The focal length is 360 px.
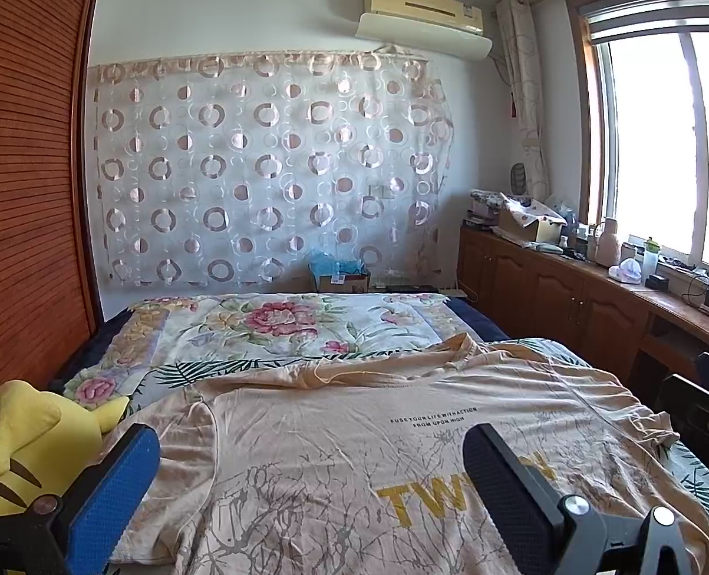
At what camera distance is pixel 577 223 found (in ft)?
5.589

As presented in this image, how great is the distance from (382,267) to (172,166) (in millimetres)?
1370

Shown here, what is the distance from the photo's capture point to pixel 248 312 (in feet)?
4.296

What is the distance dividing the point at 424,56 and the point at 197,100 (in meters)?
1.380

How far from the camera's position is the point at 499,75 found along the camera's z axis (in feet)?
6.782

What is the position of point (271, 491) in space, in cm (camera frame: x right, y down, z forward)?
(-6.5, 16.5, 25.8)

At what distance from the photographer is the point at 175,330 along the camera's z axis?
1.090 metres

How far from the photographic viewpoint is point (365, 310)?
4.608 ft

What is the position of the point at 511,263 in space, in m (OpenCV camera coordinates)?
(0.857, -0.146, 1.855)

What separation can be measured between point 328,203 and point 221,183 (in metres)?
0.616

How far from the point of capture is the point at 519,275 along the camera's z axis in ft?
5.880

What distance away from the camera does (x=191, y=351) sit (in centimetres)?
98.8

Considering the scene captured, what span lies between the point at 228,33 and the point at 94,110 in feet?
2.929

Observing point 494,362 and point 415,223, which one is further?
point 415,223

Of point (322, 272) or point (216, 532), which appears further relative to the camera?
point (322, 272)

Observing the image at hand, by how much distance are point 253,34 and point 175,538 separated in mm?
2270

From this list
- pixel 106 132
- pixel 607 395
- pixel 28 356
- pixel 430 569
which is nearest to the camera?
pixel 430 569

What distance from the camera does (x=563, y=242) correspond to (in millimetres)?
1687

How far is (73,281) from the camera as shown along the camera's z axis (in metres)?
0.929

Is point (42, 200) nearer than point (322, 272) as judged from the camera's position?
Yes

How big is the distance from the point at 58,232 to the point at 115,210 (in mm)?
1050

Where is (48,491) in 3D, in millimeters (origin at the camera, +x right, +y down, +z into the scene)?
(-408, 267, 300)

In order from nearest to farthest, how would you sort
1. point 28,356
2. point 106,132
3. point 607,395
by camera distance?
1. point 607,395
2. point 28,356
3. point 106,132
